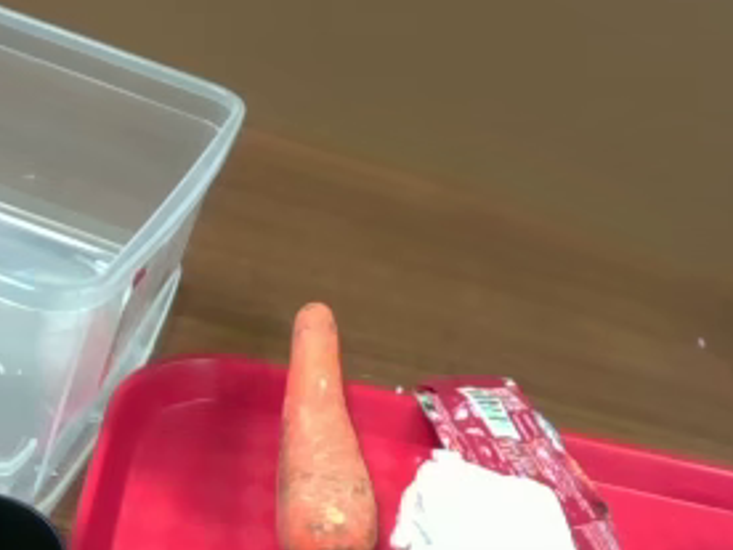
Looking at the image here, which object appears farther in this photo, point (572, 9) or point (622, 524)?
point (572, 9)

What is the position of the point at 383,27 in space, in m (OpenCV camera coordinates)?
(0.011, -0.166, 0.575)

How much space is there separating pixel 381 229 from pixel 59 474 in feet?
0.951

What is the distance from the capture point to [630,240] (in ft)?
2.164

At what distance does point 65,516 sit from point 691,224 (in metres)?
0.526

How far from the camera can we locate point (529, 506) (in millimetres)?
304

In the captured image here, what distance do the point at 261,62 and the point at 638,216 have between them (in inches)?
11.96

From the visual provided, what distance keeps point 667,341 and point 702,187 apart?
16.0cm

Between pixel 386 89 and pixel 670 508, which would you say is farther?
pixel 386 89

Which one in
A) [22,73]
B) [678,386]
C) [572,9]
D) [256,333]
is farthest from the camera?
[572,9]

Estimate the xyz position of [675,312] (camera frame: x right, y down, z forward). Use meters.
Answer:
(0.206, 0.024, 0.583)

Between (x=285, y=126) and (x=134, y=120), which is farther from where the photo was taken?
(x=285, y=126)

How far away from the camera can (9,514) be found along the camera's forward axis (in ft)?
0.775

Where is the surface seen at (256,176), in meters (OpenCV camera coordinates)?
(-0.070, -0.063, 0.546)

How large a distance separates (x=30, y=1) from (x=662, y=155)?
45.4cm

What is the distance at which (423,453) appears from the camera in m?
0.375

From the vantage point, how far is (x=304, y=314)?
1.236 ft

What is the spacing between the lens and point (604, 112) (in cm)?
61.2

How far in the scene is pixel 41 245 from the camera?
403 millimetres

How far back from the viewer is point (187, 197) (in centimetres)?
28.2

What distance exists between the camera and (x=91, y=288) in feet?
0.755

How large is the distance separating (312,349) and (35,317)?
0.146 m

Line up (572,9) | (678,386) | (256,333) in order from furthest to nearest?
(572,9) > (678,386) > (256,333)
